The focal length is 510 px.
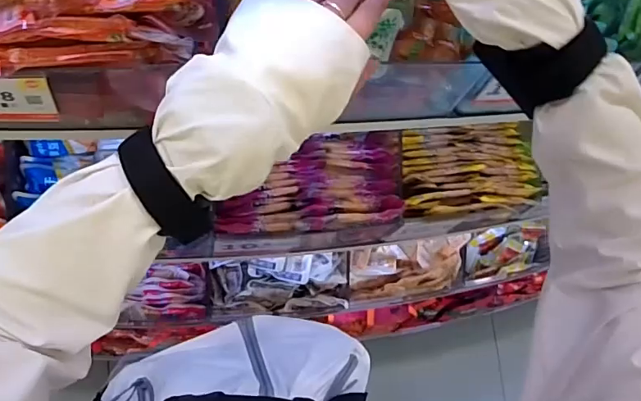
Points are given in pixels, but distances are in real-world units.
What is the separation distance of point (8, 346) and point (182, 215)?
129mm

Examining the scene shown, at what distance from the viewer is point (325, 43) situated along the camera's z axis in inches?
10.91

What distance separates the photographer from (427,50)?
1.221ft

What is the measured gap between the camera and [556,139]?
0.289 meters

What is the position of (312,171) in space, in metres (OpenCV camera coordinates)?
(-0.009, -0.031, 0.546)

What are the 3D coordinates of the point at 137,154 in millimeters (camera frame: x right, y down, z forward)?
(-96, -23, 255)

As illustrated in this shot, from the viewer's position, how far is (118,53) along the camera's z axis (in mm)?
292

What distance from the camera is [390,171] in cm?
57.5

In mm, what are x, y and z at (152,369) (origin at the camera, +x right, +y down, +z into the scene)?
(-164, 185, 494)

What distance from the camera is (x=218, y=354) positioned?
53.5 cm

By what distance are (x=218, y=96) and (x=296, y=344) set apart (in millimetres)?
377

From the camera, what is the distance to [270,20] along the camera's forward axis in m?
0.277

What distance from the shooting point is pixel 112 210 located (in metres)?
0.251

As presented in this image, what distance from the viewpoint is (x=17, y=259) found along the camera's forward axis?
0.248m
